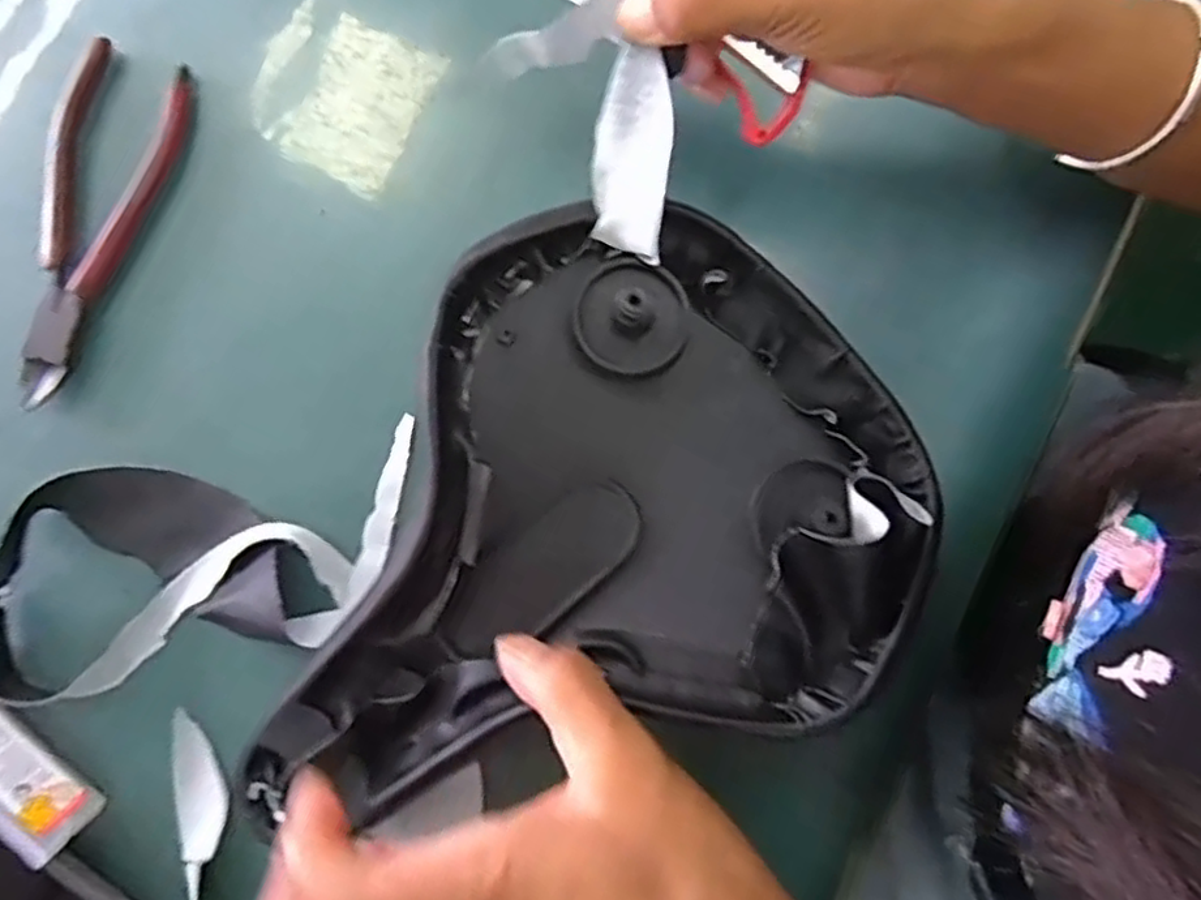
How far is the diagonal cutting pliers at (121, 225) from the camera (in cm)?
33.8
